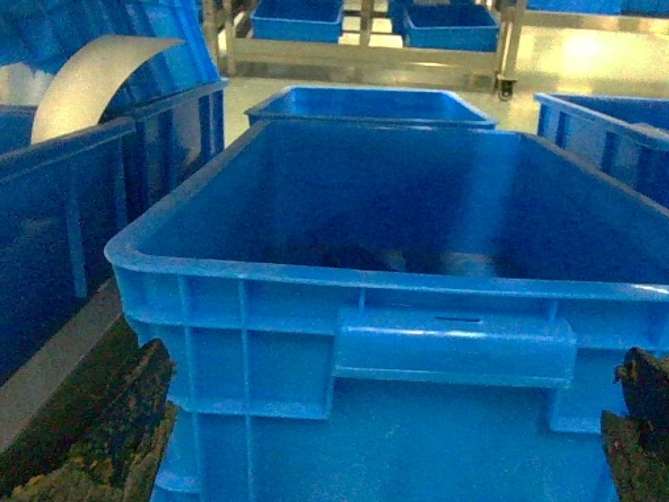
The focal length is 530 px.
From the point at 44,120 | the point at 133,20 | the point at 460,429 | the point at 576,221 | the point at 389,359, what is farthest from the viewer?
the point at 133,20

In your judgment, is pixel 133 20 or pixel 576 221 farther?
pixel 133 20

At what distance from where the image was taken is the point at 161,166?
0.749 meters

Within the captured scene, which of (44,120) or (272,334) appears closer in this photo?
(272,334)

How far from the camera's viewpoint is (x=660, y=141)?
0.586 metres

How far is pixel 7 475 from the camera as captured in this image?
0.065 metres

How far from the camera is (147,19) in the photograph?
745 mm

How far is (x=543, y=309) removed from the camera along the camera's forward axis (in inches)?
8.84

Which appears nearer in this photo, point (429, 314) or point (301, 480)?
point (429, 314)

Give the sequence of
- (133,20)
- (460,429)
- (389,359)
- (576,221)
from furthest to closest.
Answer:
(133,20) → (576,221) → (460,429) → (389,359)

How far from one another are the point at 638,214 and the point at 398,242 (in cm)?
33.0

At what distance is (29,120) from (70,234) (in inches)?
7.81

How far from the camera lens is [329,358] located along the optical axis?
0.795 ft

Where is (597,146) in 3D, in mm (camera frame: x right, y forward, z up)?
(381, 750, 152)

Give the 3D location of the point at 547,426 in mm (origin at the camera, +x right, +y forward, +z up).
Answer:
(104, 254, -86)

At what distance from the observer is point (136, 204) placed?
66.0 cm

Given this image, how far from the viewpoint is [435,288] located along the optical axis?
219mm

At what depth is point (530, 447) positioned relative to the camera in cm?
26.2

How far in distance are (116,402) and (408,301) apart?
159 mm

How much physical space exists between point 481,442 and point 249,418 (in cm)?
11.5

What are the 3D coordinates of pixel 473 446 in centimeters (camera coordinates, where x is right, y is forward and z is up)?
(7.0, 26.3, -9.8)

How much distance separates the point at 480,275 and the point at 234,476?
405mm

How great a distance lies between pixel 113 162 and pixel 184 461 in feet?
1.296
